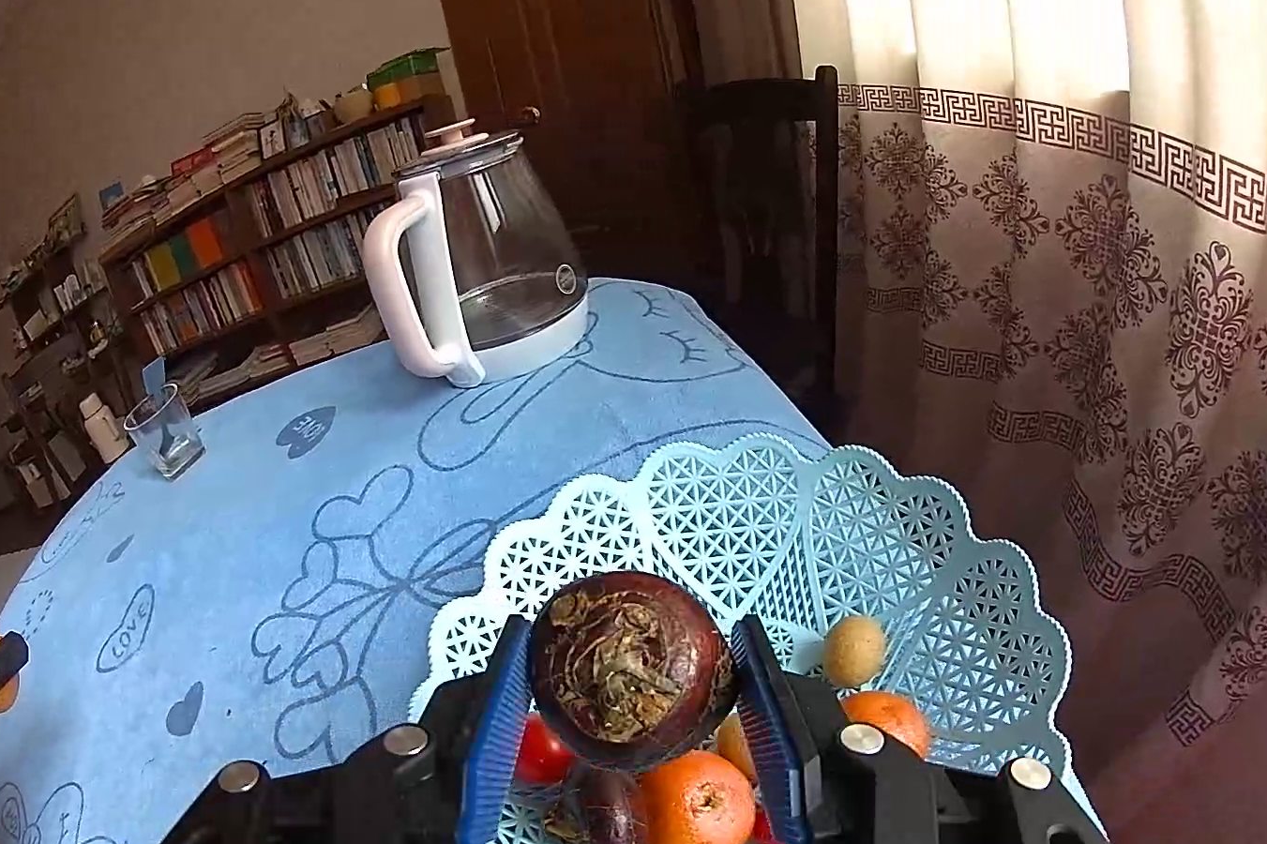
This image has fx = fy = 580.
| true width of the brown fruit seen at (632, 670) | 3.7 cm |
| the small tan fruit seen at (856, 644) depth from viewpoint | 19.1 cm |
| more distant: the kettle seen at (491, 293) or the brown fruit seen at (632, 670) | The kettle |
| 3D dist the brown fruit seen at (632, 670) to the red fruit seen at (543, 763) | 9.1 cm |
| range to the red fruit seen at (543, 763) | 16.4 cm |
